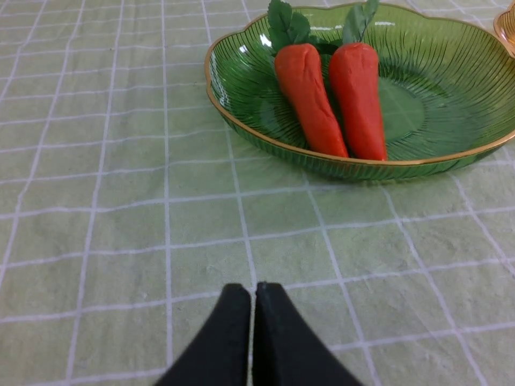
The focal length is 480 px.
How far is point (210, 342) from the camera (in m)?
0.086
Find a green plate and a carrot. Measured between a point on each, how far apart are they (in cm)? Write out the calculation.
Green plate: pixel (461, 91), depth ≈ 39.9 cm
Carrot: pixel (353, 66), depth ≈ 36.7 cm
Difference in the image plane ≈ 9.6 cm
Depth difference = 39.9 - 36.7 = 3.2 cm
Total distance = √(difference in the image plane² + depth difference²) = √(9.6² + 3.2²) = 10.1 cm
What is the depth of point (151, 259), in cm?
27.7
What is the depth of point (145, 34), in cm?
50.5
